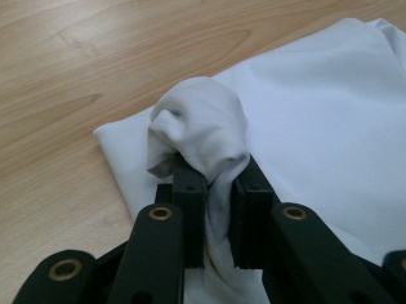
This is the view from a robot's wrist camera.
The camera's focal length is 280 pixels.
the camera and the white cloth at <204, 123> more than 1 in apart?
yes
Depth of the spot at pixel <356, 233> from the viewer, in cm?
10.2 cm
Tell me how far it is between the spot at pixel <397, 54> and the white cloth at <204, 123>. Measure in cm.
15.2 cm
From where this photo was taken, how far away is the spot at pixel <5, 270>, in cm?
9.5 cm
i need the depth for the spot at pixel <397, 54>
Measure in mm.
172 mm
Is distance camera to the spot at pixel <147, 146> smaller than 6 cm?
no
